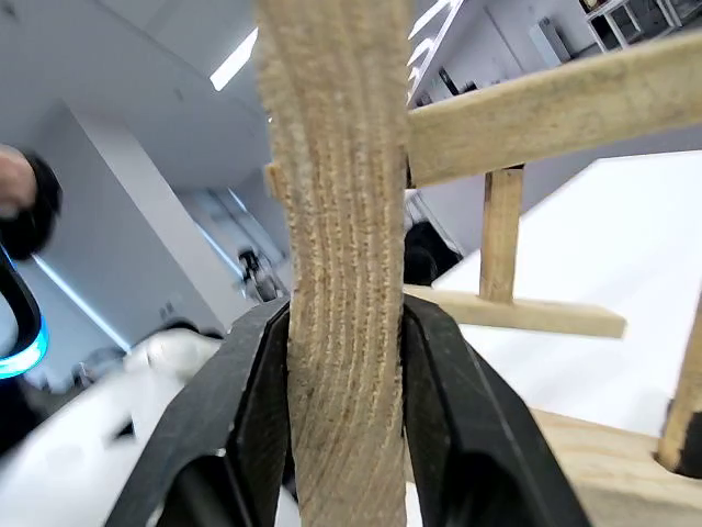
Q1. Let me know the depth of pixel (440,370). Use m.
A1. From the lens, pixel (440,370) is about 0.062 m away.

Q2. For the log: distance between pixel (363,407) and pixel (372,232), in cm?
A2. In the real scene, pixel (363,407) and pixel (372,232) are separated by 4.2 cm, point to point.

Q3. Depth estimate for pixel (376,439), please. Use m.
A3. In camera coordinates, pixel (376,439) has a depth of 0.082 m.

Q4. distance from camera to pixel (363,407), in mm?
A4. In this image, the depth of pixel (363,407) is roughly 80 mm.

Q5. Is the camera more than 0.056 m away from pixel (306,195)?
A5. yes

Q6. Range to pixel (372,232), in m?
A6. In camera coordinates, pixel (372,232) has a depth of 0.075 m.

